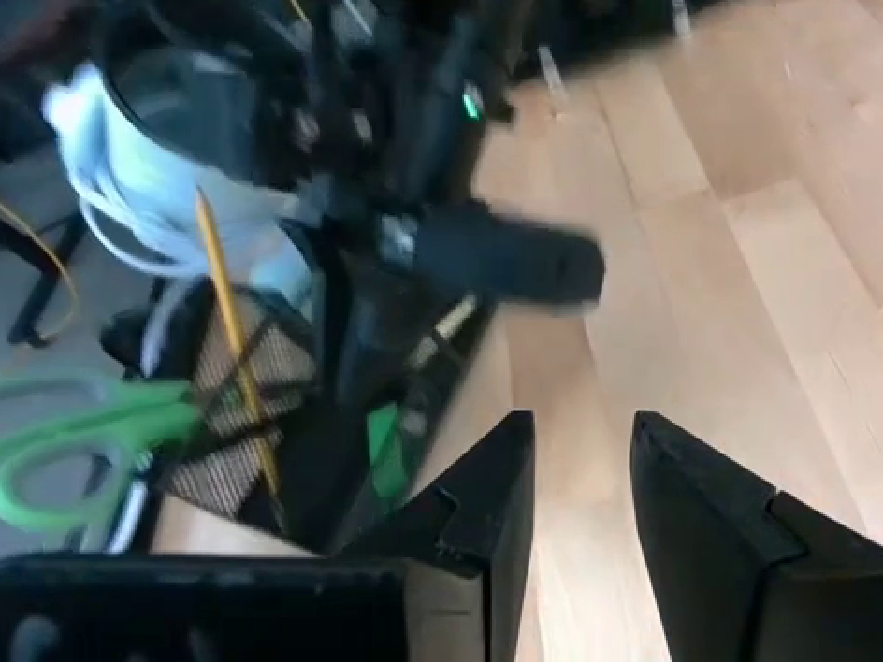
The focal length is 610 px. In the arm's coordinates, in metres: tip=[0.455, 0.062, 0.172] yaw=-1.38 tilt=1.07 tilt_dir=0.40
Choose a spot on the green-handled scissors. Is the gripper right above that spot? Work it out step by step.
Green-handled scissors: at (36, 447)
Going straight down, the gripper lands at: (714, 640)
Offset right in the image ≈ -0.231 m
Offset up in the image ≈ 0.059 m
Image right, in the arm's axes = (cos(yaw), sin(yaw)) = (cos(-1.38), sin(-1.38)) = (0.190, -0.982)
Image up, in the arm's axes = (-sin(yaw), cos(yaw)) = (0.982, 0.190)
Move = offset right × image right + offset up × image up = -0.231 × (0.190, -0.982) + 0.059 × (0.982, 0.190) = (0.014, 0.238) m
Target = tip + move = (0.455, 0.062) + (0.014, 0.238) = (0.469, 0.300) m
Length of the move = √(0.014² + 0.238²) = 0.238 m
Lined up (within 0.02 m)? 0.238 ≥ 0.02, so no
